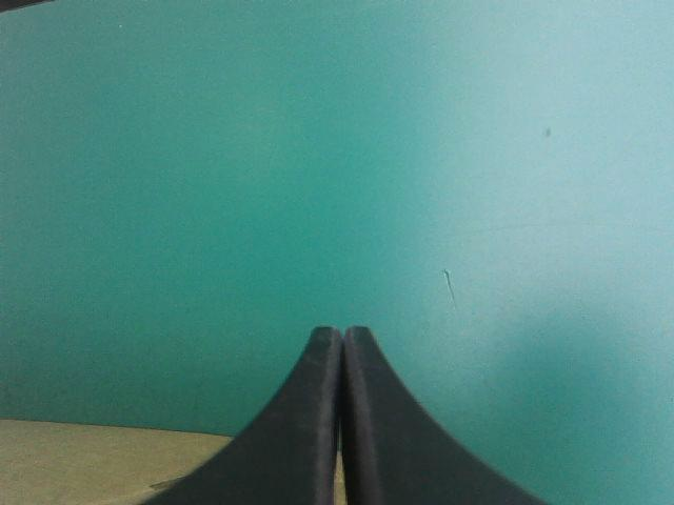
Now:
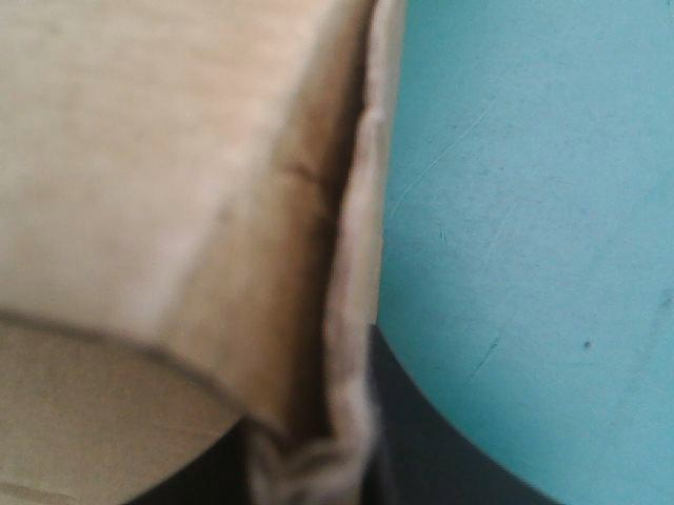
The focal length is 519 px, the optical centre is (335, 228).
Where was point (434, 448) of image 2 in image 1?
on the gripper
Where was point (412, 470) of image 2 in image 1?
on the gripper
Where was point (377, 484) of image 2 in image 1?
on the gripper
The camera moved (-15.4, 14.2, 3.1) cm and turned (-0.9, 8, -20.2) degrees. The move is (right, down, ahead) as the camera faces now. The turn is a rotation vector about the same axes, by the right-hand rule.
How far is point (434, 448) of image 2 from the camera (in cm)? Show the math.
Same point in image 1: it moves with the camera, so can't triangulate
Depth ≈ 7.3 cm
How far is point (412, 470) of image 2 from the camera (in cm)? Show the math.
Same point in image 1: it moves with the camera, so can't triangulate
Depth ≈ 6.7 cm
